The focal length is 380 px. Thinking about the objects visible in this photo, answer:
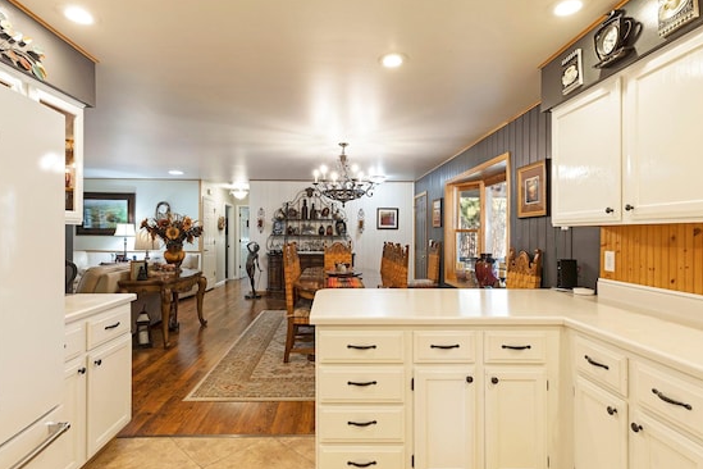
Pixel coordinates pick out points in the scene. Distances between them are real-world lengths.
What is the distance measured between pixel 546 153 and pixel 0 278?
10.6 ft

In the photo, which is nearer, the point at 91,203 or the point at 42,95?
the point at 42,95

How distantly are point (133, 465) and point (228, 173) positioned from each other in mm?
5401

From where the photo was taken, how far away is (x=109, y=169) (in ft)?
21.0

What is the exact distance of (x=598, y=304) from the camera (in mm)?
2194

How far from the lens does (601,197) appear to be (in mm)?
1950

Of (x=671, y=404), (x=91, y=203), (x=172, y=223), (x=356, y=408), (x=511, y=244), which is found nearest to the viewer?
(x=671, y=404)

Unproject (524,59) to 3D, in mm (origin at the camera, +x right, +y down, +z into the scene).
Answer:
(1066, -1084, 2322)

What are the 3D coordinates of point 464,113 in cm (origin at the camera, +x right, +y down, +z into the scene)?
(100, -109, 336)

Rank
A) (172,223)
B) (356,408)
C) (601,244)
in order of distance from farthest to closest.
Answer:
(172,223), (601,244), (356,408)

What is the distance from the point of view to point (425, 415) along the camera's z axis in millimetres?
1847

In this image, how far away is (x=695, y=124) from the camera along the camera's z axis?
1.45m

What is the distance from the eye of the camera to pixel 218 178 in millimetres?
7540

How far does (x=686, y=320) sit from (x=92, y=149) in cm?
591

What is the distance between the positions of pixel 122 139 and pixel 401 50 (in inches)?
141

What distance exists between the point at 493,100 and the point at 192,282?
4055mm

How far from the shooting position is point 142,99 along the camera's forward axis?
9.62ft

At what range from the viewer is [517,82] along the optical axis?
2673 millimetres

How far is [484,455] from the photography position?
186cm

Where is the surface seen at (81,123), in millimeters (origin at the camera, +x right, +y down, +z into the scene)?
(-1633, -670, 2205)

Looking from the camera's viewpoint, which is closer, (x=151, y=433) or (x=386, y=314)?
(x=386, y=314)

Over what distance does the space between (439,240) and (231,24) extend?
15.4ft

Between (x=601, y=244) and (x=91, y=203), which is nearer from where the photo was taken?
(x=601, y=244)
